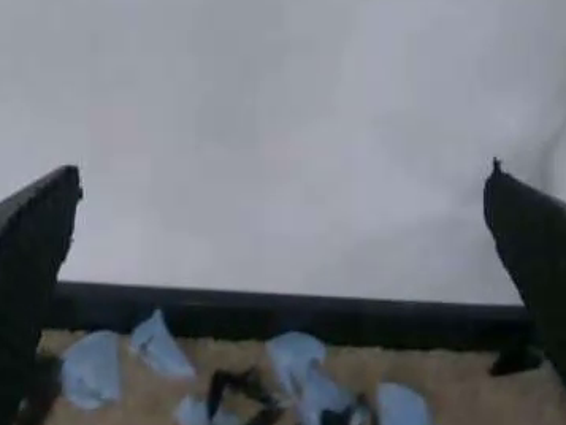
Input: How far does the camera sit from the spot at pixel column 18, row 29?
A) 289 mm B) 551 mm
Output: A
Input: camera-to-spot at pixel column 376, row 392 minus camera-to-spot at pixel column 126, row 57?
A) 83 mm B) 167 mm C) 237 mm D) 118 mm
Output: B
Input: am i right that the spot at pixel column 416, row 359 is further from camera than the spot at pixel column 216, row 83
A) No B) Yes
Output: B
